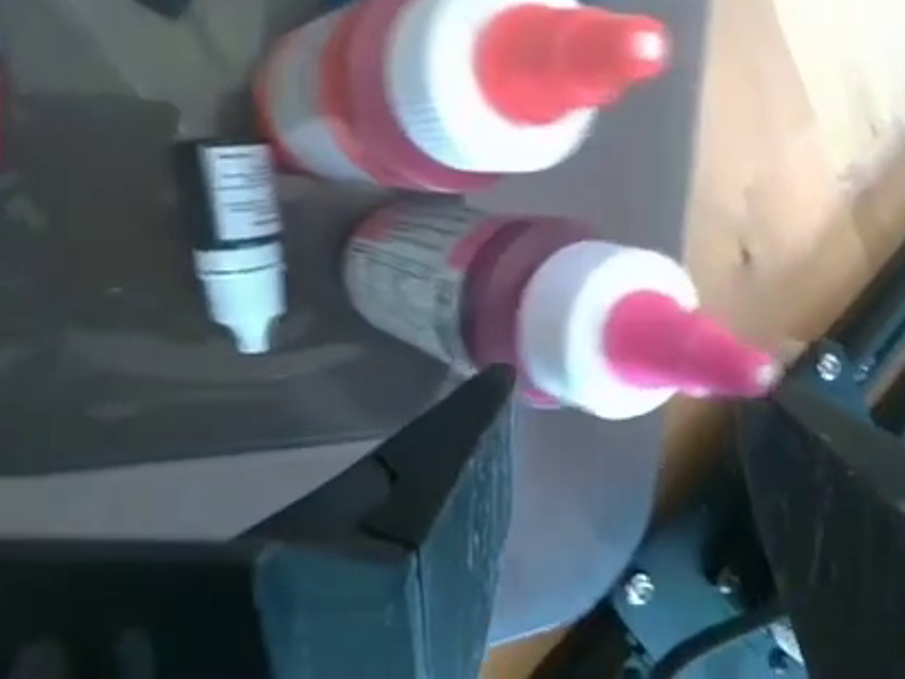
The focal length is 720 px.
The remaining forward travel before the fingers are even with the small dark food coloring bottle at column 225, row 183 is 2.0 inches.
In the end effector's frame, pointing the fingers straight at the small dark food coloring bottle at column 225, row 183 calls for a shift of 3.1 inches left and 0.9 inches up.
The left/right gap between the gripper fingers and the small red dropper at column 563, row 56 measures 0.4 inches left.
